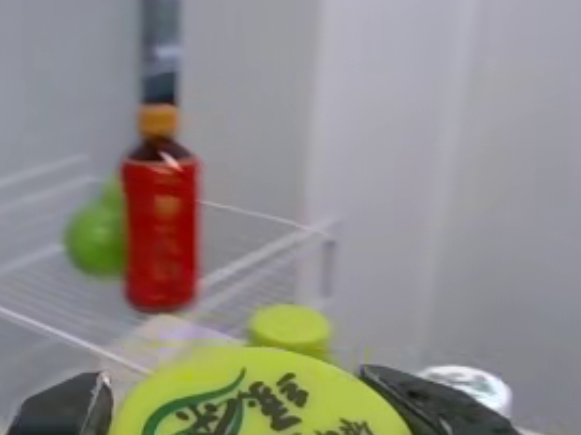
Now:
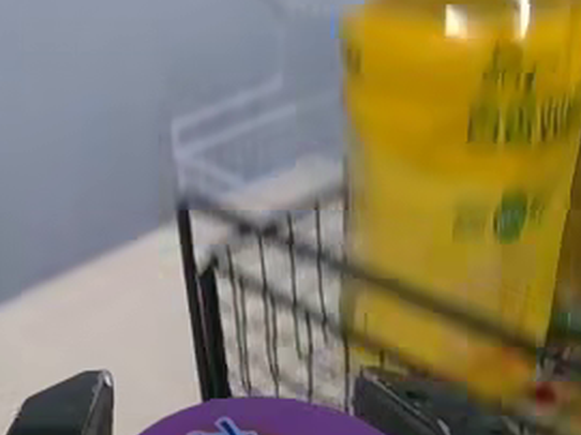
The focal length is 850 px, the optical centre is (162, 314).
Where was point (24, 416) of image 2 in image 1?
on the gripper
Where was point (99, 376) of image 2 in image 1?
on the gripper
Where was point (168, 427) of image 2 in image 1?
on the gripper
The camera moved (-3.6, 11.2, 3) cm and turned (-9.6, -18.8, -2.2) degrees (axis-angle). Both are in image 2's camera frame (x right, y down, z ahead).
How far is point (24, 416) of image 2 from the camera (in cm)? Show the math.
In image 1: it moves with the camera, so can't triangulate
Estimated depth ≈ 8.1 cm
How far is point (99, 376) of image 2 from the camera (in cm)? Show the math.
In image 1: it moves with the camera, so can't triangulate
Estimated depth ≈ 9.0 cm
